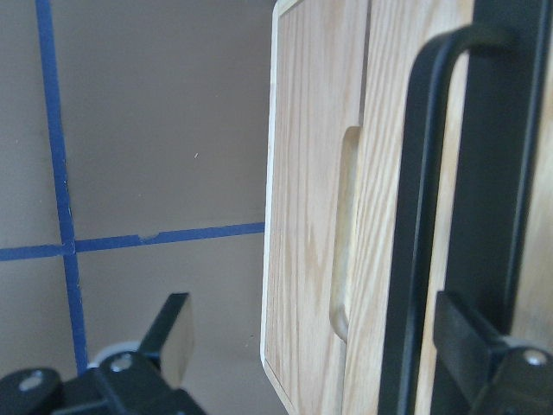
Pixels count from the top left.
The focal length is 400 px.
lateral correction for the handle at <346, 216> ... Right
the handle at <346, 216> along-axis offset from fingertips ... 80 mm
